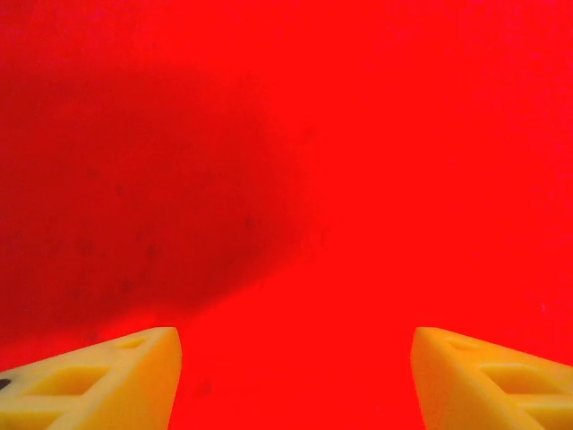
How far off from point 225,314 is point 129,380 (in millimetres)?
71

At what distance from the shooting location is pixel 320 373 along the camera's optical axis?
0.146 metres

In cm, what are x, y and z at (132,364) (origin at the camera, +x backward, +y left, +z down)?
(-7.0, 3.2, 3.0)

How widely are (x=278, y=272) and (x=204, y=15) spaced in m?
0.110

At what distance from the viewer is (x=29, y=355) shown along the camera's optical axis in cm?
11.9

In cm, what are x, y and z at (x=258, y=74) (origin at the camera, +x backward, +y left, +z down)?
(-14.9, 1.4, -6.0)

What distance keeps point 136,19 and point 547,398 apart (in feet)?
0.556

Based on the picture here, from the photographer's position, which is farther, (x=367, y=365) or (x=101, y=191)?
(x=367, y=365)

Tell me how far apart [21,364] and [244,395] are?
3.10 inches

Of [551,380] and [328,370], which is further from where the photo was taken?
[328,370]

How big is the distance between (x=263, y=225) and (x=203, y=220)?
2.4 centimetres

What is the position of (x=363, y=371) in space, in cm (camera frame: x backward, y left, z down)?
(-15.1, -3.2, 6.7)

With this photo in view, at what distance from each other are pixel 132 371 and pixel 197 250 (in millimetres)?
71

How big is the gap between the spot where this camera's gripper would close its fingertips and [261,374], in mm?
56

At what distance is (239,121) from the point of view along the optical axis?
14.6 cm

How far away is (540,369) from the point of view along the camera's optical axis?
0.068 metres

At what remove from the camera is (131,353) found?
0.246ft

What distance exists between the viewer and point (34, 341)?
12.0 cm

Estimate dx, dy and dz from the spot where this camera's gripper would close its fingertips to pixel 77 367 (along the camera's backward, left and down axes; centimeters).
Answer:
(2.2, 4.5, -0.4)

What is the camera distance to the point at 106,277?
128 millimetres

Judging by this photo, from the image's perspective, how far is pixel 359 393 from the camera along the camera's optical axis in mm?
149

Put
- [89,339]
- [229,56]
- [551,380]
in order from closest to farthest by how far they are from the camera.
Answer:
[551,380] < [89,339] < [229,56]

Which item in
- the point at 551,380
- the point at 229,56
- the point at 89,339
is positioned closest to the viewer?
the point at 551,380

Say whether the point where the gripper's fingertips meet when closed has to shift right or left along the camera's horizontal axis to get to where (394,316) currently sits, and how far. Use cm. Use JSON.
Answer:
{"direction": "right", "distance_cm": 4.5}

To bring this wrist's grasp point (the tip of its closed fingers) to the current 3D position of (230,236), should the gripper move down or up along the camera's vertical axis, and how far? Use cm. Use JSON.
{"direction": "up", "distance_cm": 2.7}

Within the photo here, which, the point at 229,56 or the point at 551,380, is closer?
the point at 551,380

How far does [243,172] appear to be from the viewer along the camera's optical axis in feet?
0.473
